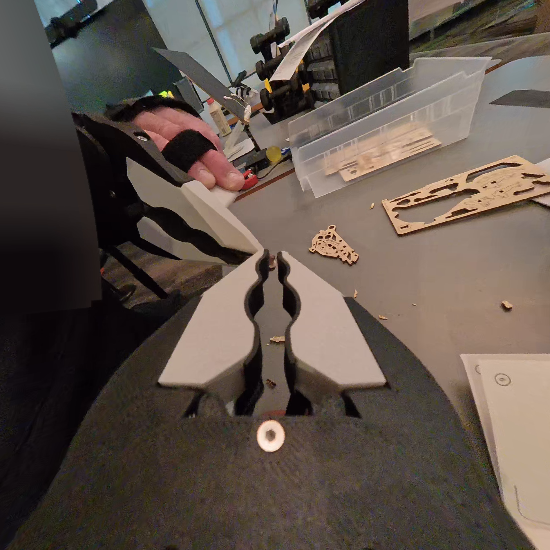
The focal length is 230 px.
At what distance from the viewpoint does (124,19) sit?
2.515 meters

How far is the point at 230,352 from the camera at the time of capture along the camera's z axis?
72 mm

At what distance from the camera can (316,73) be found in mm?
678

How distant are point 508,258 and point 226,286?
0.920 ft

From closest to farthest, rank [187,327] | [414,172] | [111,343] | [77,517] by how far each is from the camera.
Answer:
[77,517], [187,327], [111,343], [414,172]

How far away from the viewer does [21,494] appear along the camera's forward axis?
13.3cm

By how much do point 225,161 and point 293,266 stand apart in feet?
0.371

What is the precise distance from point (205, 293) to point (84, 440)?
2.16 inches

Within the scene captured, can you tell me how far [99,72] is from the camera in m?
2.686

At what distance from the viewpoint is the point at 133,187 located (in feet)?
0.537

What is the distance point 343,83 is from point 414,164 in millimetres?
294

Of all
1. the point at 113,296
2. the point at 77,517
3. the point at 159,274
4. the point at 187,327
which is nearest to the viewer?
the point at 77,517

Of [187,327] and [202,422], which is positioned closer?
[202,422]

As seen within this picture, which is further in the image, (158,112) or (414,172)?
(414,172)

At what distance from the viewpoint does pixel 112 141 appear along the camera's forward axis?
0.467ft

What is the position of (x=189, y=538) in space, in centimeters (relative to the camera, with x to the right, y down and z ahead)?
(-1.4, 4.2, 3.7)

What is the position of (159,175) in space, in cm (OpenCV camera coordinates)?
(-7.0, -6.0, 14.2)

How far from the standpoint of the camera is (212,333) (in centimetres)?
7.8

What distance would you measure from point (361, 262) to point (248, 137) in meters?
1.046

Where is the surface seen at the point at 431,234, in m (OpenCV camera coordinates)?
(0.191, -0.050, 0.287)

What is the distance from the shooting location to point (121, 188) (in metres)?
0.163

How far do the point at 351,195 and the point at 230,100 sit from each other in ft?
2.305

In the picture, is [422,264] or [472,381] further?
[422,264]
